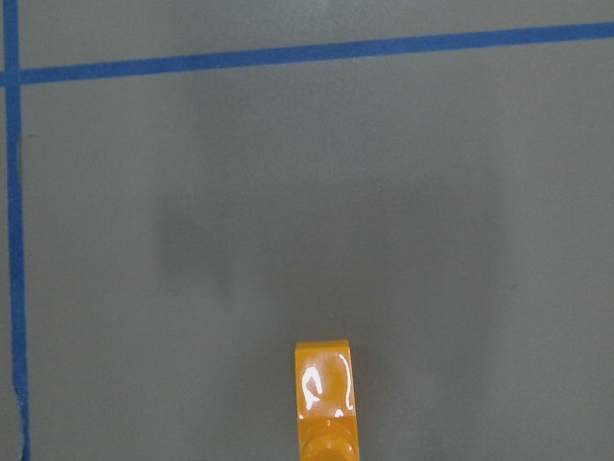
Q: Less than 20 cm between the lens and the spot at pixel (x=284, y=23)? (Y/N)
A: N
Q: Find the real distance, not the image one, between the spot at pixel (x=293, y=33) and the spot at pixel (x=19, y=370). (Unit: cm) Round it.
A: 27 cm
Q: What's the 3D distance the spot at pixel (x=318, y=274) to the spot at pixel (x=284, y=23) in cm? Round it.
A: 16 cm
